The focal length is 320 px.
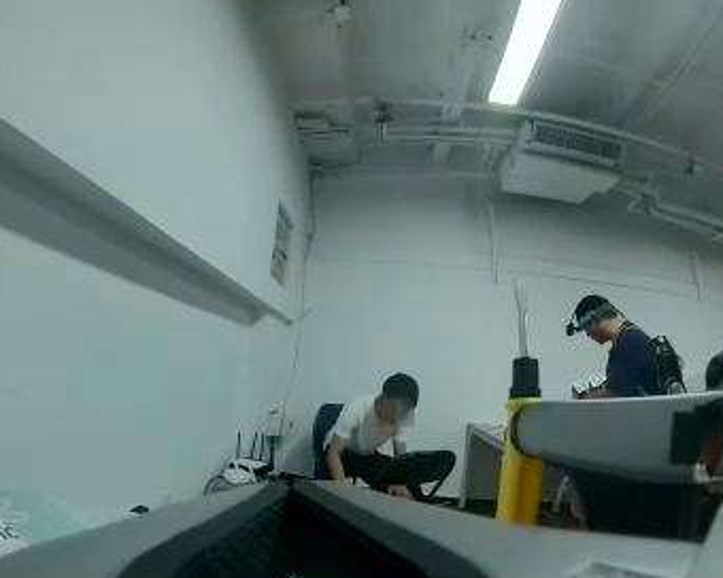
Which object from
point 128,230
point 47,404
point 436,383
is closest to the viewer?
point 47,404

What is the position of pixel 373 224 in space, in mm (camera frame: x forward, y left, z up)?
(2985, -114, 591)

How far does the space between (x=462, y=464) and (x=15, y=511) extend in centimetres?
286.1

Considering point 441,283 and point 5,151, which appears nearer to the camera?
point 5,151

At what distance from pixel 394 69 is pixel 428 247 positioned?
4.784 feet

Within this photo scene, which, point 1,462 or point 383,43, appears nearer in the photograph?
point 1,462

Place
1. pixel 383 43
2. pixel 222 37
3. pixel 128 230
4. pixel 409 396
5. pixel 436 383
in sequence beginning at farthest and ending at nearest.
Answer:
pixel 436 383, pixel 383 43, pixel 409 396, pixel 222 37, pixel 128 230

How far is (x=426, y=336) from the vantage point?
2734 millimetres

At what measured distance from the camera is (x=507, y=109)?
2.050m

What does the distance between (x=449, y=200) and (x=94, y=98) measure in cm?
289.6

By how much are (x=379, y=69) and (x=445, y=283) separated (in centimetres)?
175.4

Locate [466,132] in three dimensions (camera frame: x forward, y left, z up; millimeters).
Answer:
(2634, -902, 1288)

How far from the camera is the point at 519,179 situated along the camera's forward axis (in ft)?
8.915

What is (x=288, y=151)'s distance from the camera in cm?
225.4

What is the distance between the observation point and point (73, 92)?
19.58 inches

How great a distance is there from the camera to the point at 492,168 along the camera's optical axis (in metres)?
3.115

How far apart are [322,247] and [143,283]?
200.8 centimetres

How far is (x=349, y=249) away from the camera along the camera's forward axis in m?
2.919

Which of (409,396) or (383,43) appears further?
(383,43)

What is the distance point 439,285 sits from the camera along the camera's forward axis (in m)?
2.850

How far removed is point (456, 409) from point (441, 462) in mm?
1340

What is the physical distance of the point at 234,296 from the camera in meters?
1.777

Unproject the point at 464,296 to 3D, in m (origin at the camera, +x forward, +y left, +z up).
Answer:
(2.833, -0.890, -0.055)
